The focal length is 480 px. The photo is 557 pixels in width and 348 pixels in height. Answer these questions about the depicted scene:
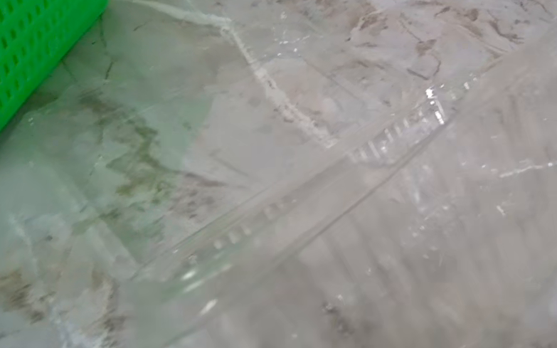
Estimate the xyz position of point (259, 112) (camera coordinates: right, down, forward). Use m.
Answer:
(-0.008, -0.033, 0.295)

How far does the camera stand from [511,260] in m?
0.203

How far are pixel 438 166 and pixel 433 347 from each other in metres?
0.097

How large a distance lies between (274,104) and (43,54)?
125mm

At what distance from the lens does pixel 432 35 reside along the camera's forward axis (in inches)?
13.15

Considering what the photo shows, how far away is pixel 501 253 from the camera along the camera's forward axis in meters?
0.206

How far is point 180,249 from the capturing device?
0.237 metres

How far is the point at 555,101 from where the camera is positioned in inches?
10.62

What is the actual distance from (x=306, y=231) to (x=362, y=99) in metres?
0.099

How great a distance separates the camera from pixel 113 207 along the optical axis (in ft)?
0.850

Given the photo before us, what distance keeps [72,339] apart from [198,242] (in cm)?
5.6

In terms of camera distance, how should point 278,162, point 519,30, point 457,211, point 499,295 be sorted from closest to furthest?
point 499,295, point 457,211, point 278,162, point 519,30

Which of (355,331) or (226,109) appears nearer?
(355,331)

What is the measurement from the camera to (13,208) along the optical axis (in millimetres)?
267

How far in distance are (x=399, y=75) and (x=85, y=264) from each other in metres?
0.196

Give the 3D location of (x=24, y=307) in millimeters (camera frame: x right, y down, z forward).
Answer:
(-95, 50, 229)

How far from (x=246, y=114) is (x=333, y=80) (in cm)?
5.9

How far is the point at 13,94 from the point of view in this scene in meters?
0.297

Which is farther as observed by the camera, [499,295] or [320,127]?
[320,127]

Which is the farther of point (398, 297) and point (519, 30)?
point (519, 30)

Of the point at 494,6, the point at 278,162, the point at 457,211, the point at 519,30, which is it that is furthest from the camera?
the point at 494,6

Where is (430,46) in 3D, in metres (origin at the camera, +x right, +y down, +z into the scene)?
(0.107, -0.085, 0.325)

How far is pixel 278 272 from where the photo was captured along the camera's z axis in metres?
0.221
